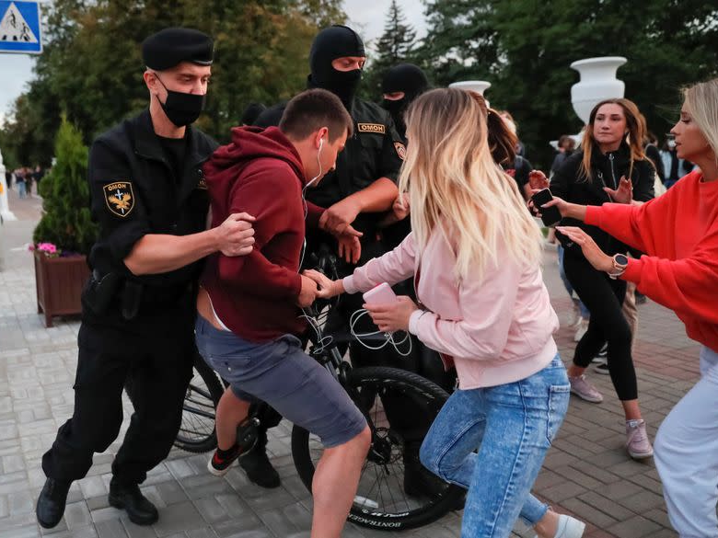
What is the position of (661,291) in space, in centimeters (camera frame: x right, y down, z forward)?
(107, 8, 244)

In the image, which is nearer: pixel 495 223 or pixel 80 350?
pixel 495 223

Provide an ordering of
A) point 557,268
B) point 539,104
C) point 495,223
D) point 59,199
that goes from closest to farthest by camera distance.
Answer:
point 495,223 → point 59,199 → point 557,268 → point 539,104

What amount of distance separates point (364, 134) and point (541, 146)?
33822mm

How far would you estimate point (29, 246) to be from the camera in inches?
303

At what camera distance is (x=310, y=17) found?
28.6 meters

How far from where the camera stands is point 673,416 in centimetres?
256

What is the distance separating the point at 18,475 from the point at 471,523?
107 inches

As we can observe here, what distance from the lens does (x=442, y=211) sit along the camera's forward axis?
2.15 meters

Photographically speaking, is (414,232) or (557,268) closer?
(414,232)

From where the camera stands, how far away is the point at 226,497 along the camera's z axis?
3.52 m

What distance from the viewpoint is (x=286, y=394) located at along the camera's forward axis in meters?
2.66

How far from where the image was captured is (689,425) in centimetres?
249

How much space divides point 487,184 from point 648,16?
108 feet

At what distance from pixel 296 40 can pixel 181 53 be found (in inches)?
971

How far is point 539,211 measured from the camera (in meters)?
3.17

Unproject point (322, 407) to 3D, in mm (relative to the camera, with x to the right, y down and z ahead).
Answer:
(-138, 528, 2639)

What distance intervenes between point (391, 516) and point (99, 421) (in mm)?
1355

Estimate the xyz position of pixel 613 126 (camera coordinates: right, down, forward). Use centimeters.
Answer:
(158, -88, 430)

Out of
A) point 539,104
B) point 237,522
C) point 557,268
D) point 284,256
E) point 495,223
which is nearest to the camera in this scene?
point 495,223

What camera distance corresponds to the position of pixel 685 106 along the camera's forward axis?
8.50 ft

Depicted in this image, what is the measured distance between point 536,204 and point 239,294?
1.42 metres

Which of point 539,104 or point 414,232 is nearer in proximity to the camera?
point 414,232
